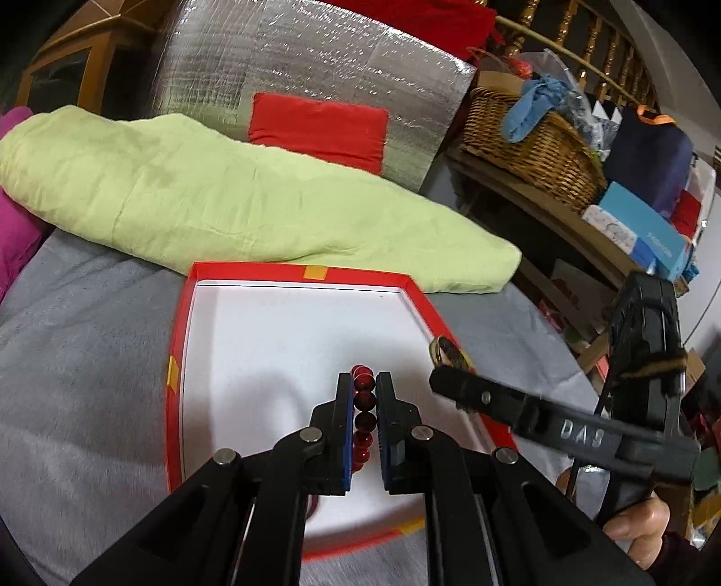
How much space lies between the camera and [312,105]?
620 mm

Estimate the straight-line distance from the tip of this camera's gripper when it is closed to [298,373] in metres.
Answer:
0.108

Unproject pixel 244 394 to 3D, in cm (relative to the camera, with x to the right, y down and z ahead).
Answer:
(-8.8, 6.4, 19.1)

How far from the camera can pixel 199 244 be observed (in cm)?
24.5

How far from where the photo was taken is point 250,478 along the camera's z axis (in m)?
0.061

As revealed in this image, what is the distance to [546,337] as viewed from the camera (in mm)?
470

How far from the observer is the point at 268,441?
17.0cm

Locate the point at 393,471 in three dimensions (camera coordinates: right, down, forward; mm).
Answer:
(9, 44, 67)

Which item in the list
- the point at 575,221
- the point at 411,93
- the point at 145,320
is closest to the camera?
the point at 145,320

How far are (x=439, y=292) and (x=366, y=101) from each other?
677mm

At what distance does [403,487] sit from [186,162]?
0.394 m

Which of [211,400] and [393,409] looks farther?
[211,400]

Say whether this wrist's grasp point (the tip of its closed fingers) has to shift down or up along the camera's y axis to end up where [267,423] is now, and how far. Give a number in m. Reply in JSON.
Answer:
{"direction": "down", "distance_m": 0.047}

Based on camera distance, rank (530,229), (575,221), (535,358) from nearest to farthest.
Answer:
(535,358)
(575,221)
(530,229)

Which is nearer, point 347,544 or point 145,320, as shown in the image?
point 347,544

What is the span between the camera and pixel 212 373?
194mm

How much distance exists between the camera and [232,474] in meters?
0.056

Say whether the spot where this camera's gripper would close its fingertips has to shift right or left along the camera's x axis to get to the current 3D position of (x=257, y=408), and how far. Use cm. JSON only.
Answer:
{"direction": "left", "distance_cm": 7.6}

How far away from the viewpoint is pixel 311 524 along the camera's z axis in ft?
0.441

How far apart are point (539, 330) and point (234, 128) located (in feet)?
3.132

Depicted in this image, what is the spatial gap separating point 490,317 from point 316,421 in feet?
1.393

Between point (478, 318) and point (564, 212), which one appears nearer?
point (478, 318)

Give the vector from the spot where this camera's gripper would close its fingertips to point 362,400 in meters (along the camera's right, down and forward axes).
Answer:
(0.001, 0.004, -0.016)

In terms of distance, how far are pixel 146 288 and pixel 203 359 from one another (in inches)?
4.72

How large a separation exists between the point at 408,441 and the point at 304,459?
0.100 ft

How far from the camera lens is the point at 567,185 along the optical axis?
1.736 ft

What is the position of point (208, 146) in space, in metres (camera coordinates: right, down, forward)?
(-0.242, -0.261, 0.337)
